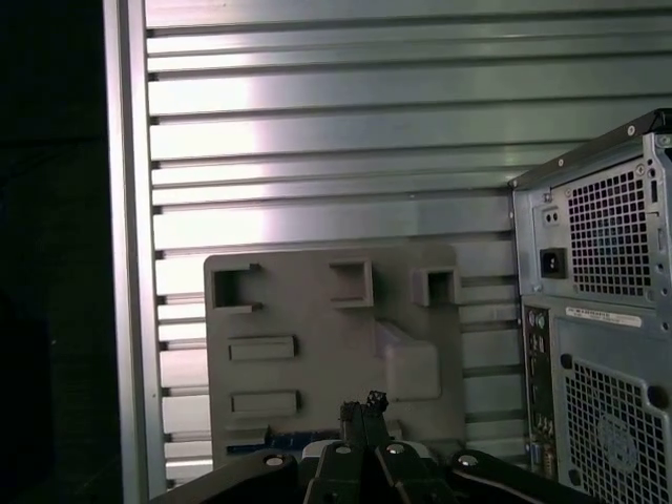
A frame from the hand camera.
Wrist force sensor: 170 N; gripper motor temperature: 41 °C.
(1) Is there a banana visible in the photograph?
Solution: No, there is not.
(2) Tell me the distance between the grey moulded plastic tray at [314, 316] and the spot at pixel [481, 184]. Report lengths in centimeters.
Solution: Around 18.9 centimetres.
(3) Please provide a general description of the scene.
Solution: A grey moulded tray with several raised holders rests on a ridged, silver metallic surface. The back of a desktop computer case, with mesh vents and a power socket, is visible at one side. The dark fingers of a gripper extend into view from the bottom edge, and the area beyond the metal surface's edge is very dark.
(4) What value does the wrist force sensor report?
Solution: 170 N
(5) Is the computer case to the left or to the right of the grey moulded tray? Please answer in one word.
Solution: Right
